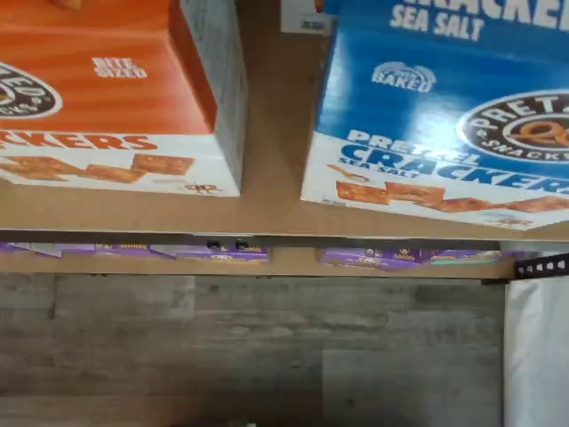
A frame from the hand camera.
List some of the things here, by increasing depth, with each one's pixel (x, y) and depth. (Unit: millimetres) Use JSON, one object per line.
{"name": "blue pretzel cracker box", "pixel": [458, 110], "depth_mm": 158}
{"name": "orange cracker box", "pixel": [140, 95], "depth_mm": 164}
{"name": "purple snack box", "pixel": [400, 259], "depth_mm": 786}
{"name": "purple snack box", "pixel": [244, 254], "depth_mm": 794}
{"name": "purple snack box", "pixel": [140, 250], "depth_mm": 806}
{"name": "purple snack box", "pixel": [440, 257], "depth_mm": 880}

